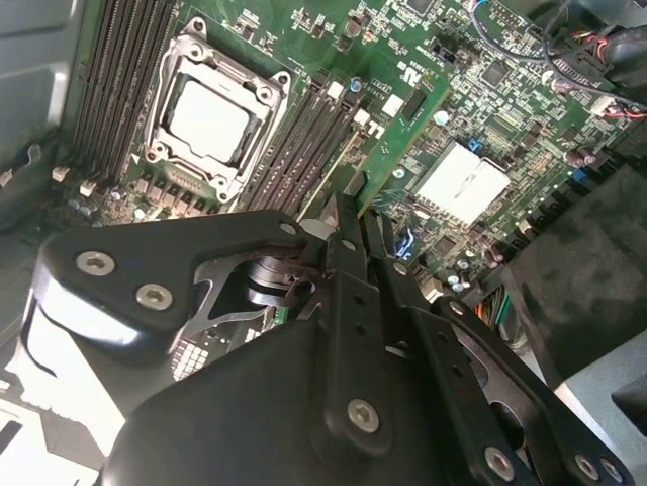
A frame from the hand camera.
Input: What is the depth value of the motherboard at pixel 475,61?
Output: 22.4 centimeters.
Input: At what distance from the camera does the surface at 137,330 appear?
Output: 6.8 centimeters.
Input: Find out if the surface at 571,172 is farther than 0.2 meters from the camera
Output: Yes.
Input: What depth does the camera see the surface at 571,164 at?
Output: 24.8 centimeters.
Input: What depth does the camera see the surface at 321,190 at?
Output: 27.8 centimeters.
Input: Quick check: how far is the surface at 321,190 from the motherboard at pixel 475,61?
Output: 12.2 centimeters.
